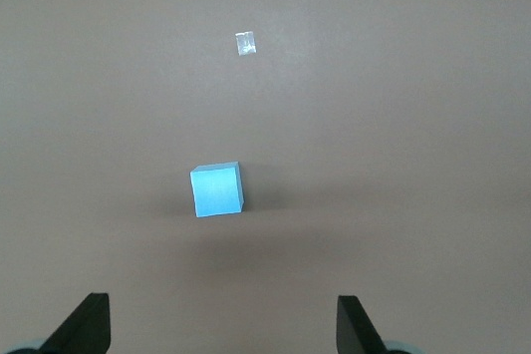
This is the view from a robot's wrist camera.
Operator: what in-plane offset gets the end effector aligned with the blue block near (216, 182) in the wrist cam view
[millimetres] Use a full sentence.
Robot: Aiming the tool tip at the blue block near (216, 182) without moving forward requires 32 millimetres to the left and 0 millimetres up.
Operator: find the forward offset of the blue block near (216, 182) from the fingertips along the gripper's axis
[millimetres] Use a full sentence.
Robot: Looking down the gripper's axis, the fingertips are behind the blue block near (216, 182) by 329 millimetres.
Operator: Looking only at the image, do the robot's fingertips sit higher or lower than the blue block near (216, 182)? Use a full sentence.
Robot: In the image, the robot's fingertips appear lower than the blue block near (216, 182).
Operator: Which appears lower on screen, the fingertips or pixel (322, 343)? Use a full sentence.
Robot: Pixel (322, 343) is lower in the 2D image.
